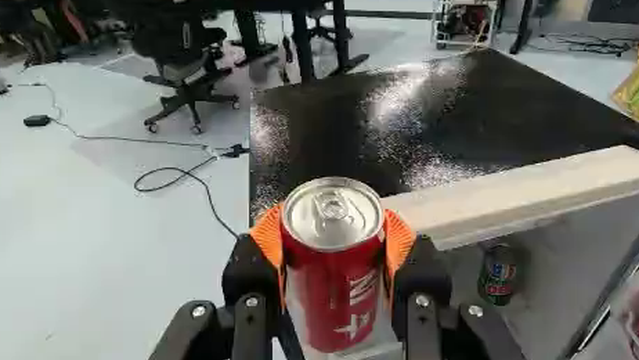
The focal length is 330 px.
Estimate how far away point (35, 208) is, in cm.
166.2
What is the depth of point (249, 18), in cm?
328.4
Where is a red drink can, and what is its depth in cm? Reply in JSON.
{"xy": [332, 215], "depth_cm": 17.3}
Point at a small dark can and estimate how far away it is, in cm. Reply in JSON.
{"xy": [498, 270], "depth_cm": 57.5}
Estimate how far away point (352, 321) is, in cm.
19.2
